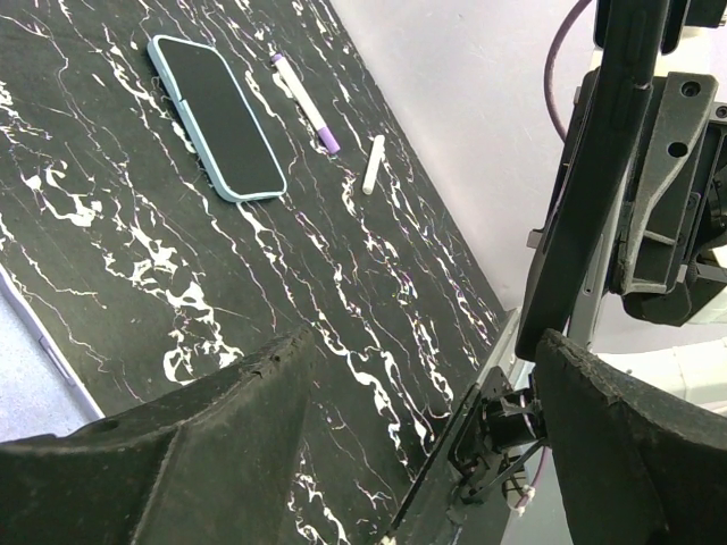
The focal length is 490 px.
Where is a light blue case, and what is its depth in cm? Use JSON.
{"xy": [215, 114], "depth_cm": 41.7}
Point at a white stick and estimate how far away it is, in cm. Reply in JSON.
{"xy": [374, 162], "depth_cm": 63.0}
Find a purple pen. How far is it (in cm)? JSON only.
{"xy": [306, 105], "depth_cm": 55.3}
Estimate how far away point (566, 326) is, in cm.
15.0
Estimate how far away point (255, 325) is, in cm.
37.7
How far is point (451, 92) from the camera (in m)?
0.76
